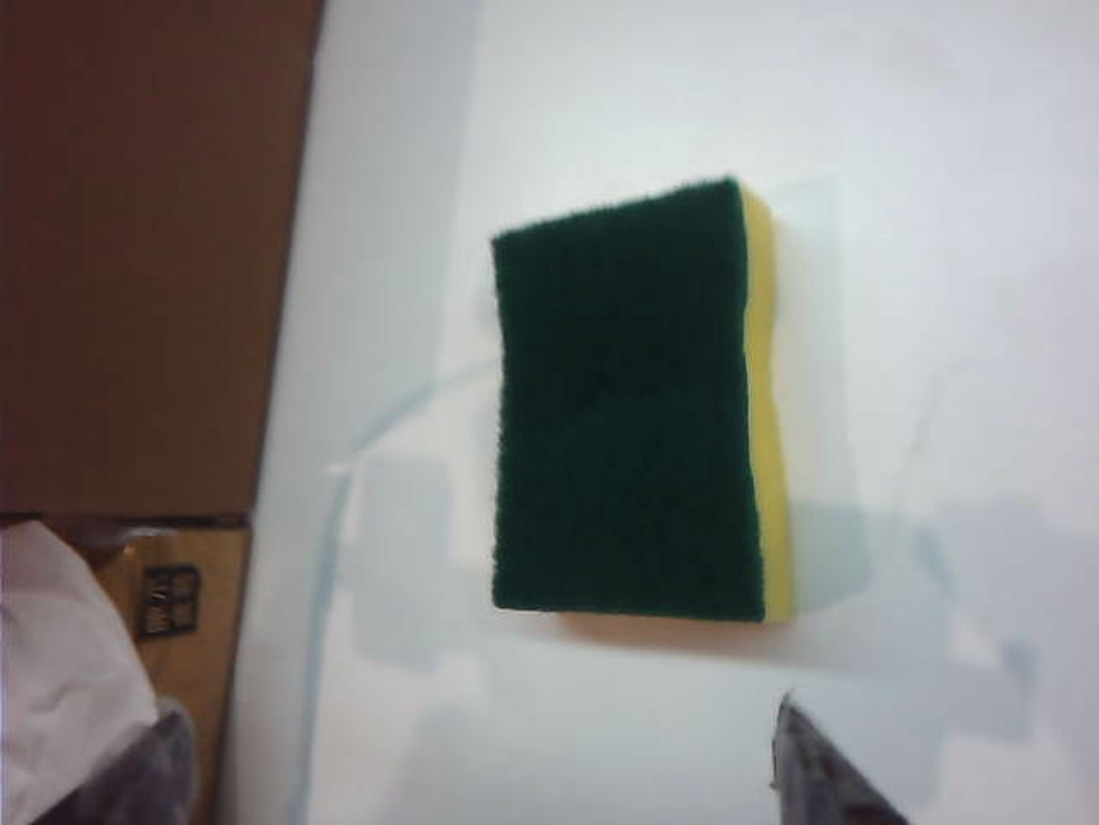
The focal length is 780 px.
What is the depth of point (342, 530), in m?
0.273
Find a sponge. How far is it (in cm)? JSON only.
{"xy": [643, 490], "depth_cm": 18.7}
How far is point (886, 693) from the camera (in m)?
0.181
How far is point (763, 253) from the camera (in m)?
0.198
